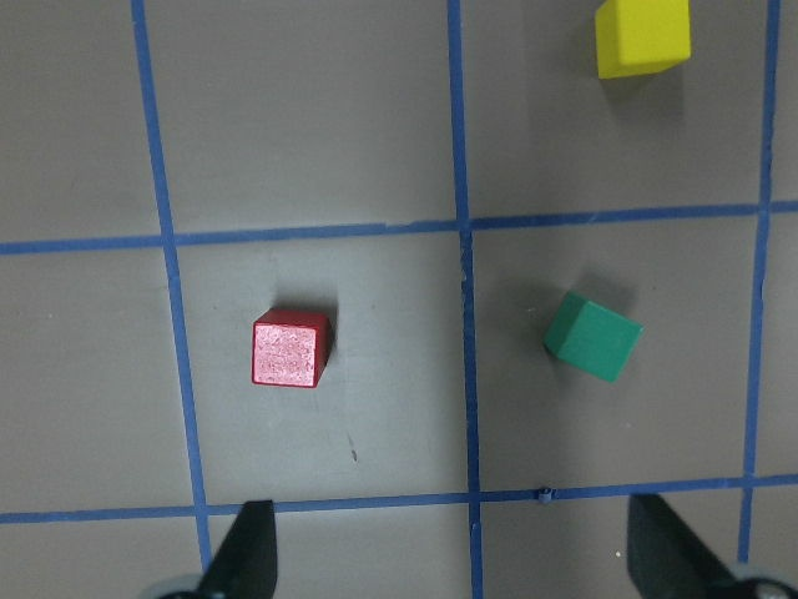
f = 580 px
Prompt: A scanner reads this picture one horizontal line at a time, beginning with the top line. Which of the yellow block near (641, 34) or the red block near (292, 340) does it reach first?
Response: the yellow block

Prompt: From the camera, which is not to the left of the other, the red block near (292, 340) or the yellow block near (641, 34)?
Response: the yellow block

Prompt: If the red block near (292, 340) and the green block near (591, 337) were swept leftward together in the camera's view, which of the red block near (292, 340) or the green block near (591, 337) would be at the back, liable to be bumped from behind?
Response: the green block

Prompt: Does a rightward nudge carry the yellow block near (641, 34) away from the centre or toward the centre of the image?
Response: away from the centre

